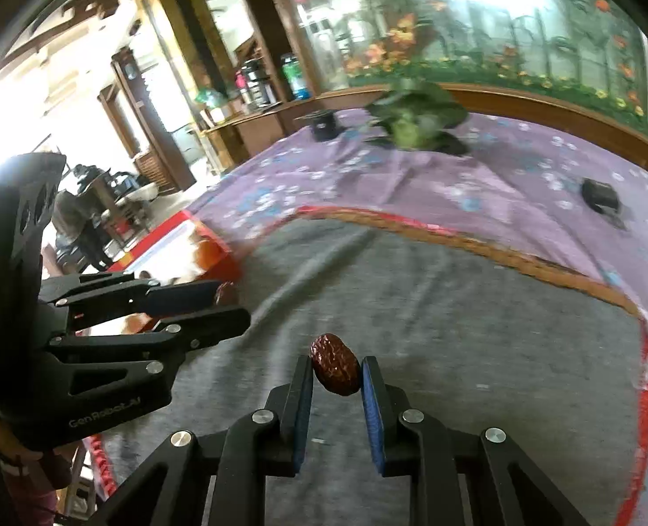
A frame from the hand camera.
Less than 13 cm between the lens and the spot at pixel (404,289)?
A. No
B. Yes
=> A
